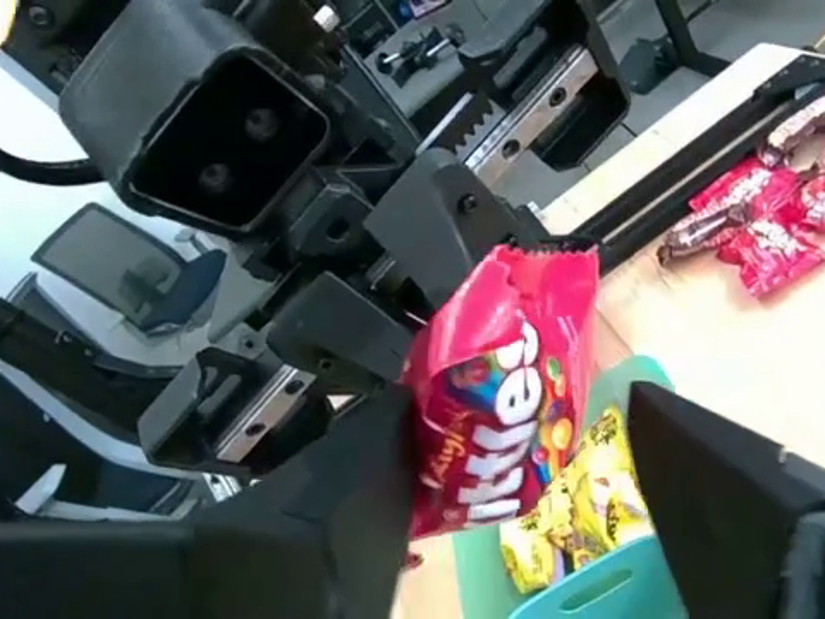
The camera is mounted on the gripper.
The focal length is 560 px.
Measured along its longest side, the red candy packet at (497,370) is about 4.8 centimetres.
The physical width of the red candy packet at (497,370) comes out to 3.2 centimetres.
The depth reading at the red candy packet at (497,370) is 8.9 centimetres.
